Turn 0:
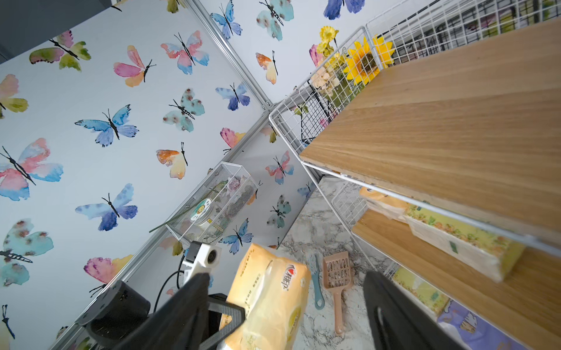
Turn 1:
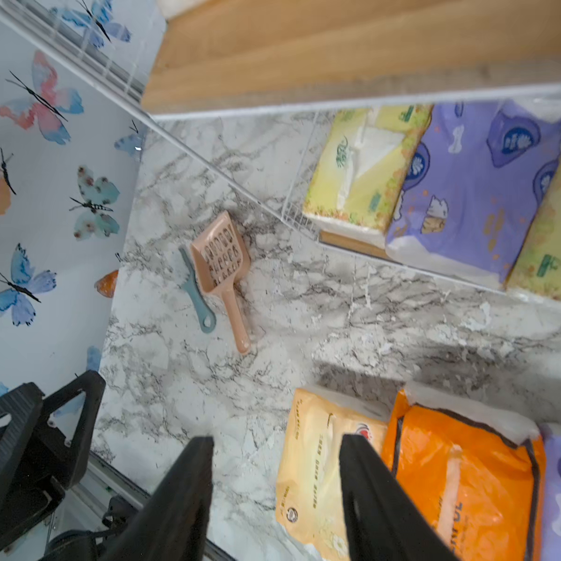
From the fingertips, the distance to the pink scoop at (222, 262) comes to 0.39 m.
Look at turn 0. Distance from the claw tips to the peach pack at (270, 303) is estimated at 0.18 m.
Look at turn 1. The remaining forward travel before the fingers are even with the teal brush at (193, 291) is 0.37 m.
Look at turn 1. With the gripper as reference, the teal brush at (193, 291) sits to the left.
